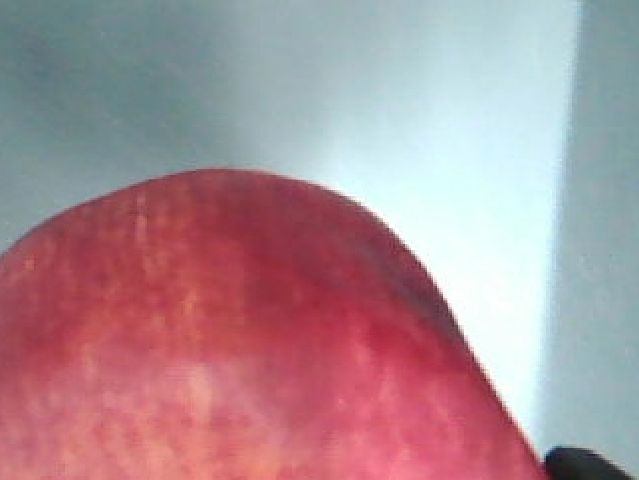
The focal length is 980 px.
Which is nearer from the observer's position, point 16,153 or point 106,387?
point 106,387

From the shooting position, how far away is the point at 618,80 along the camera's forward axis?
9.11 inches

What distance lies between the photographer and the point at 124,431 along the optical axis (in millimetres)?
84

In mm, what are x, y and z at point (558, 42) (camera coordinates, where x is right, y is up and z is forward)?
(53, 44, 228)

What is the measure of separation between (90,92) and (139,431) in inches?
5.77

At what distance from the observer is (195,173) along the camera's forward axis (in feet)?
0.39

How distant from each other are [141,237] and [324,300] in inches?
0.82

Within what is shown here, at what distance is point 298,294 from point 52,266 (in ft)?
0.09

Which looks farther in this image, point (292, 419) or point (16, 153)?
point (16, 153)

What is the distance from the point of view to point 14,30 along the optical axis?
0.21 meters

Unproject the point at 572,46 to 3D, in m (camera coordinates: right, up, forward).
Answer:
(0.056, 0.043, 0.228)

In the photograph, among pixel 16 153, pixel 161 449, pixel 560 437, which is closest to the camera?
pixel 161 449

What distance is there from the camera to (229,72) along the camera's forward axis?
0.22 m

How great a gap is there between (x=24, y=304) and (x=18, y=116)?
13.0cm

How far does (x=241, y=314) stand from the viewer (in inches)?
3.60

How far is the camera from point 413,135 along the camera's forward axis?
0.23 metres

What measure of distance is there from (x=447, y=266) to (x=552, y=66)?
0.05 meters

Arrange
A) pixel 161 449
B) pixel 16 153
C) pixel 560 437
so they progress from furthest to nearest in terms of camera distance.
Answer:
1. pixel 560 437
2. pixel 16 153
3. pixel 161 449

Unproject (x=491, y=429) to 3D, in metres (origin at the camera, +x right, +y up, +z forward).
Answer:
(0.016, -0.018, 0.095)

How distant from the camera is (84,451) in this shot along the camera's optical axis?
8.3cm

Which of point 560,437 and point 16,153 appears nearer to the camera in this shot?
point 16,153

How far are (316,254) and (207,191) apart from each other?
0.055ft

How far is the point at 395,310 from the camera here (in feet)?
0.32
